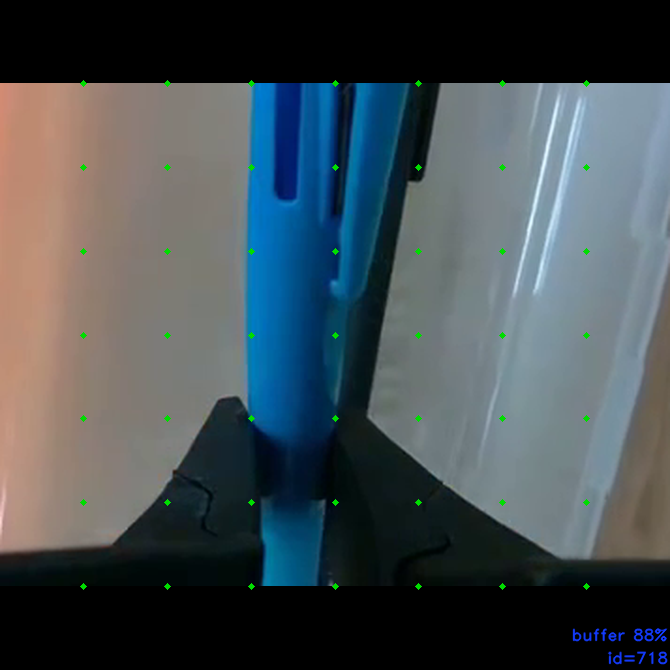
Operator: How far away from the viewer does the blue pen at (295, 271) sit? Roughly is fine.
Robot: 7 centimetres
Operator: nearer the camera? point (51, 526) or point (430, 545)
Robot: point (430, 545)
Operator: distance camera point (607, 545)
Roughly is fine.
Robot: 17 centimetres
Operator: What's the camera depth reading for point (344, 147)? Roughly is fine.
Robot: 7 centimetres
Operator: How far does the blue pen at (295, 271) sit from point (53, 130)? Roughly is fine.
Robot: 9 centimetres
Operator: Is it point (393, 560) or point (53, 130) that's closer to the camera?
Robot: point (393, 560)
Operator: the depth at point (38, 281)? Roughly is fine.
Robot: 14 centimetres
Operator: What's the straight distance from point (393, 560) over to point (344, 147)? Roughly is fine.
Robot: 5 centimetres
